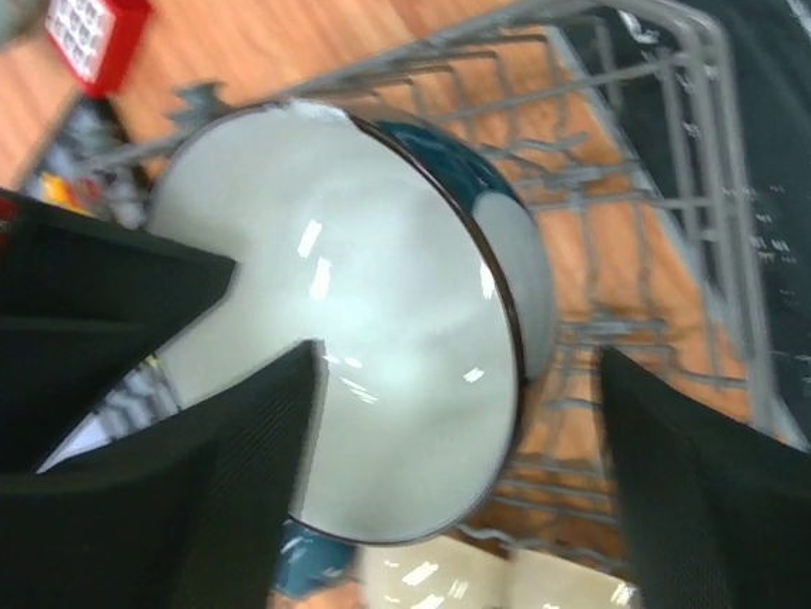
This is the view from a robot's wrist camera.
Is the blue-and-white patterned bowl @ (374, 227) within 5 centimeters of the gripper's line of approach? Reply YES or NO.
YES
With 8 centimeters more along my pointing direction, would I still be short of the blue-and-white patterned bowl @ (374, 227)? Reply YES or NO.
NO
